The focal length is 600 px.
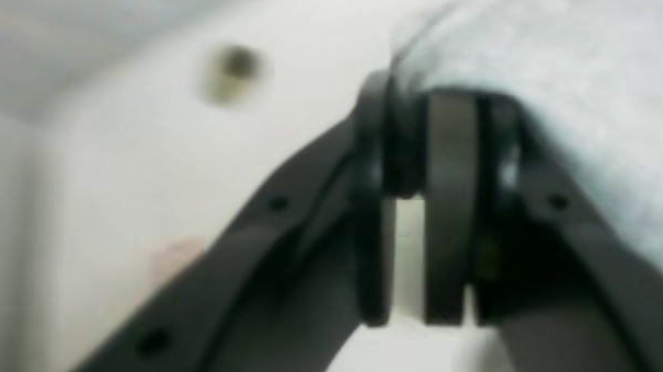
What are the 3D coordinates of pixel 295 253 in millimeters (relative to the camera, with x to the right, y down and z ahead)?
(-4, 9, 82)

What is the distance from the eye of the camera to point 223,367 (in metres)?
0.066

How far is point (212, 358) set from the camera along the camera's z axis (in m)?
0.064

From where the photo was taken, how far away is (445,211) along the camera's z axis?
9.1cm

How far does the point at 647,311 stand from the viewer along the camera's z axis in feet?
0.205

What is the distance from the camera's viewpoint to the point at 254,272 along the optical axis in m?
0.074

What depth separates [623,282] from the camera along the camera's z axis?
0.067 meters

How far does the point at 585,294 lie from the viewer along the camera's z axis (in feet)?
0.228

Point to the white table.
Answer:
[151, 107]

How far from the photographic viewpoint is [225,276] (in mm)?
74
